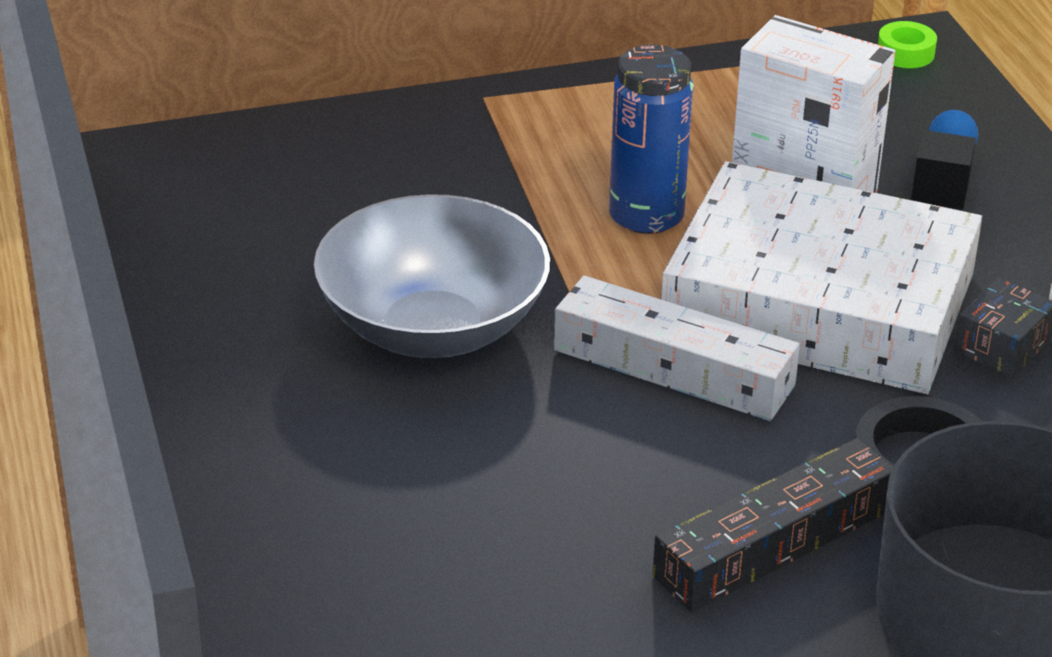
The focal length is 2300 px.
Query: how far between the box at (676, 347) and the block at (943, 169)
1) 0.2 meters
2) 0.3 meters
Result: 2
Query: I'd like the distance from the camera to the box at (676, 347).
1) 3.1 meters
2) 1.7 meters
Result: 2
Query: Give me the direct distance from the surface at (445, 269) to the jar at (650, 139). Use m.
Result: 0.2 meters.
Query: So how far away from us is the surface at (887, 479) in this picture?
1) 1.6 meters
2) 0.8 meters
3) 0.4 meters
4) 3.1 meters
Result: 1
